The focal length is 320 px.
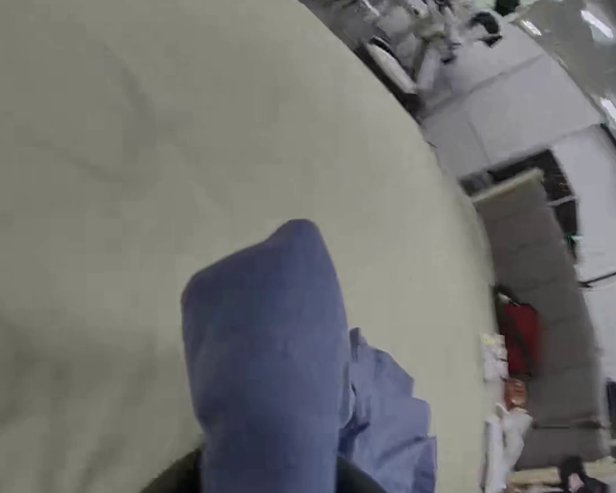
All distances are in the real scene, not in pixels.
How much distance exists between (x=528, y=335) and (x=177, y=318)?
109.1 centimetres

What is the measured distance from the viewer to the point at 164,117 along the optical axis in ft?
0.817

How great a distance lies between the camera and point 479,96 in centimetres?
289.1

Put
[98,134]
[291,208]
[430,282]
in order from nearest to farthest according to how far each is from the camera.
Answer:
[98,134] → [291,208] → [430,282]

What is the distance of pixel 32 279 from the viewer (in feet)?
0.432

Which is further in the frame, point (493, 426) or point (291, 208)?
point (493, 426)

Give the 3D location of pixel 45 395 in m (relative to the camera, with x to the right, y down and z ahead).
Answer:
(-0.135, 0.074, 0.113)

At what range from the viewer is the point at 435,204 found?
80.0 centimetres

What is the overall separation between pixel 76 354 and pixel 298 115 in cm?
39.3

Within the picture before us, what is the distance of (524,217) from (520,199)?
0.335 ft

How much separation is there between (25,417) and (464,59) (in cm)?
437.7

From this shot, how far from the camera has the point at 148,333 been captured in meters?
0.174

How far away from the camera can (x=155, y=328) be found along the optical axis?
0.586 feet

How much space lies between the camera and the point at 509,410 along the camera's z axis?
0.796 m

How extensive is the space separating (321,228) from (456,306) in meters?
0.455

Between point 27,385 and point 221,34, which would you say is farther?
point 221,34

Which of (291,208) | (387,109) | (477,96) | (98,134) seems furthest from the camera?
(477,96)

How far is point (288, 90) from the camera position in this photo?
0.439 m

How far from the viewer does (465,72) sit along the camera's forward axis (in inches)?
122.29

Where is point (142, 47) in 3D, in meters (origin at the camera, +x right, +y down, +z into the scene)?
(-0.160, -0.214, 0.262)

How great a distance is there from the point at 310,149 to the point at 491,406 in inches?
30.57

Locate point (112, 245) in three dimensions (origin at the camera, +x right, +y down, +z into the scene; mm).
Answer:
(-123, -4, 177)

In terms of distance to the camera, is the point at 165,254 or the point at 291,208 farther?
the point at 291,208
